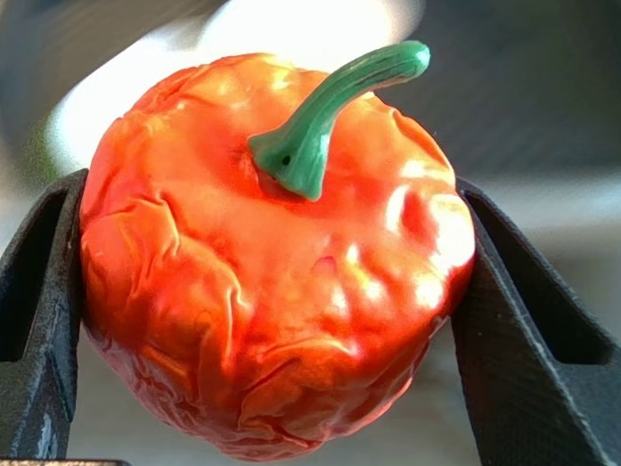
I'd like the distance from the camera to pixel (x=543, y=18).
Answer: Roughly 0.405 meters.
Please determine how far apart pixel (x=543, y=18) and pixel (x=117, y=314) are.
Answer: The distance is about 0.402 meters.
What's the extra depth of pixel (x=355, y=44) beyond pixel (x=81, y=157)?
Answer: Looks like 0.068 meters.
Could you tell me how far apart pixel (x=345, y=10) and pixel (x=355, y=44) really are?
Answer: Close to 0.035 meters.
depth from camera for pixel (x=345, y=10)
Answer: 0.396 meters from the camera.
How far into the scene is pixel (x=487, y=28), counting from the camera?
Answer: 0.398 meters or so.
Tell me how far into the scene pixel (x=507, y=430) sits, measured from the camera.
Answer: Its depth is about 0.088 meters.
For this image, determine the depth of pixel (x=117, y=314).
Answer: 0.084 meters from the camera.
